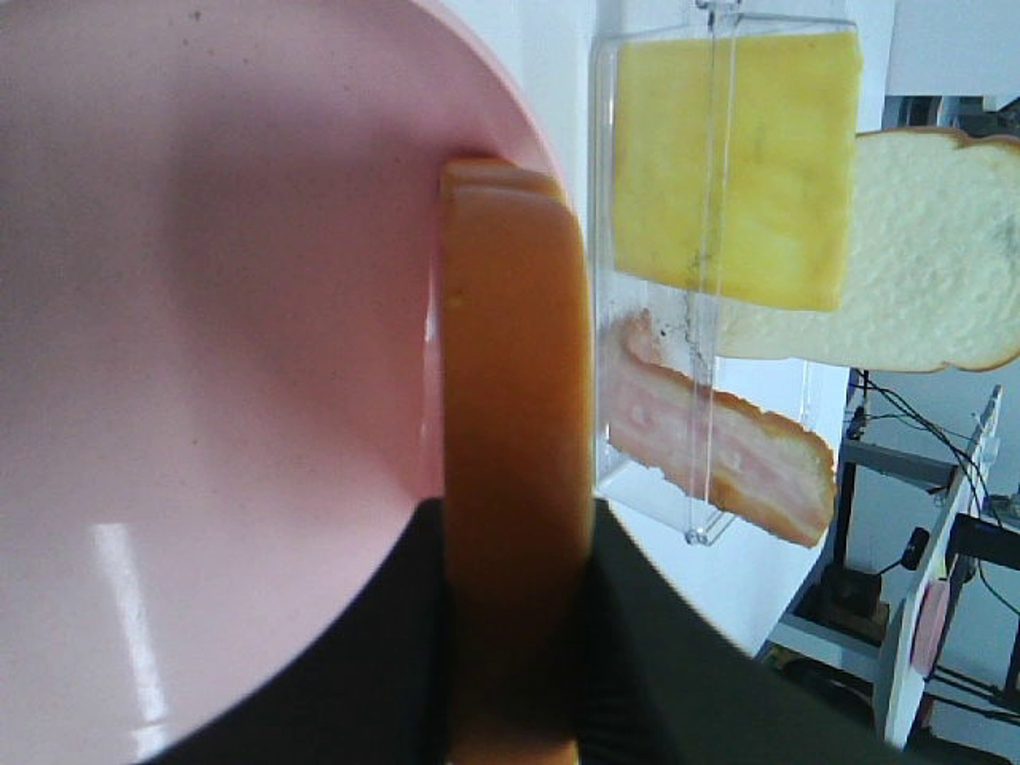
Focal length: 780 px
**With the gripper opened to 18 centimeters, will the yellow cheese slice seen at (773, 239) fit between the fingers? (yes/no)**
yes

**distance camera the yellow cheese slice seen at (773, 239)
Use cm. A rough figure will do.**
approx. 24 centimeters

